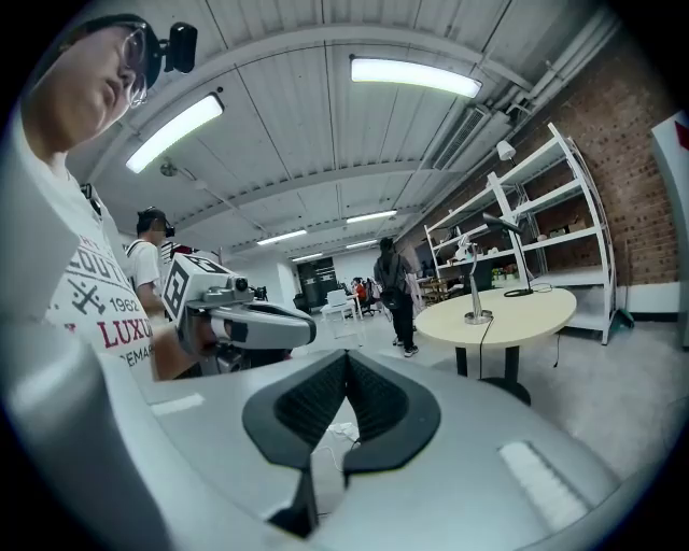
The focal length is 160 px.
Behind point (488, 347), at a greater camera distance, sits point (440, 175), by 2.4 m.
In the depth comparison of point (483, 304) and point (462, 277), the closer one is point (483, 304).
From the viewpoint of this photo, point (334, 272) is 5.2 m away.
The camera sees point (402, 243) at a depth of 5.5 m.
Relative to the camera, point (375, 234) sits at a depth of 5.1 m.
